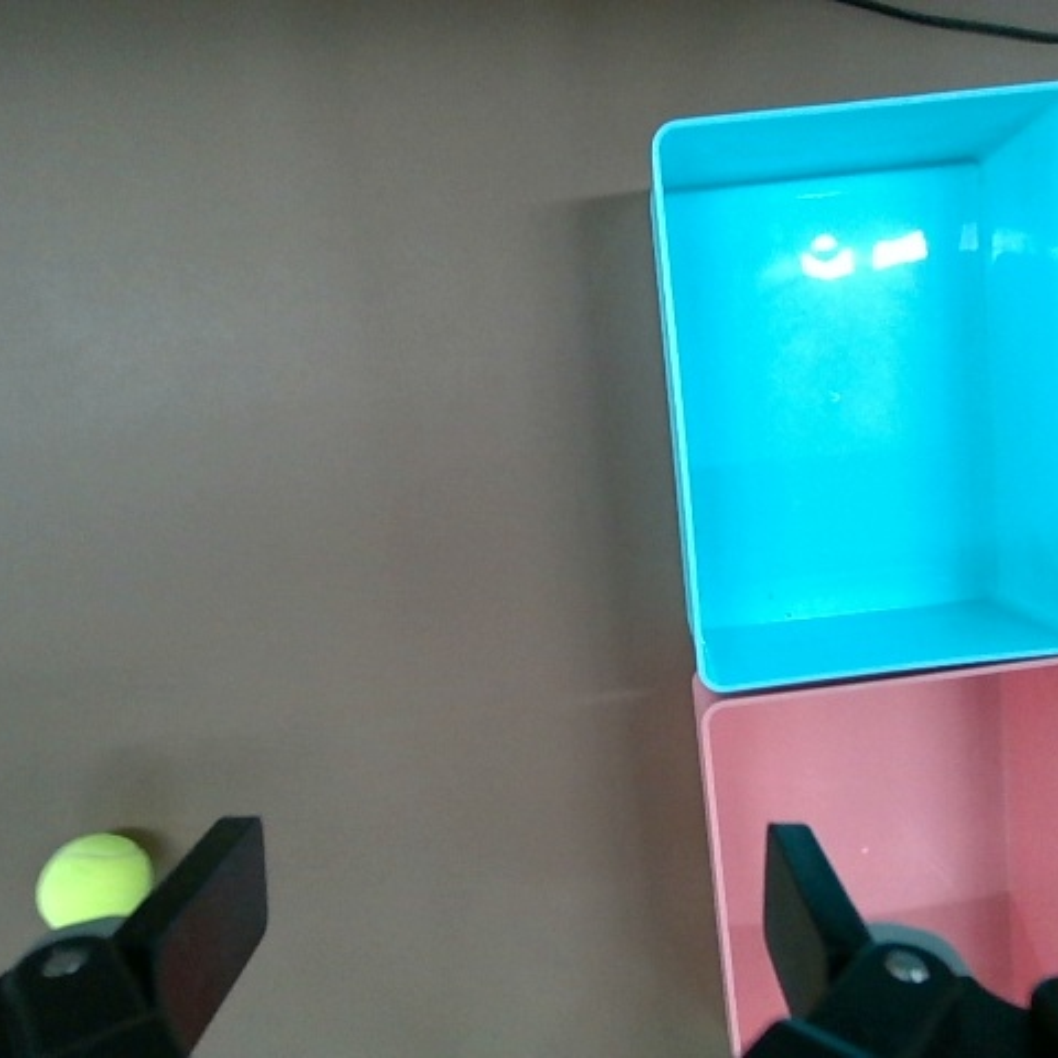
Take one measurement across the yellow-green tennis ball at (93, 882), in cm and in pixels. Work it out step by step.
Actual size ≈ 5.7 cm
Edges: (84, 836), (100, 918)
Apparent size = sqrt((100 - 84)^2 + (918 - 836)^2) = 84 px
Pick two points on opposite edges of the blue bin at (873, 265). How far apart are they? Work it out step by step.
Actual size ≈ 31.9 cm
Edges: (866, 101), (916, 668)
Apparent size = sqrt((916 - 866)^2 + (668 - 101)^2) = 569 px
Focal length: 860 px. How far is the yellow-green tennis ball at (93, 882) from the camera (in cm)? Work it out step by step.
Distance = focal length * actual size / apparent size = 860 * 5.7 / 84 = 58.4 cm
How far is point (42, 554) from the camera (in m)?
0.577
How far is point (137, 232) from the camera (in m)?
0.548
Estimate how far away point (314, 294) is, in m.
0.556
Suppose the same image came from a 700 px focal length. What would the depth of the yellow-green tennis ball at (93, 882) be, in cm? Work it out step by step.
Distance = focal length * actual size / apparent size = 700 * 5.7 / 84 = 47.5 cm
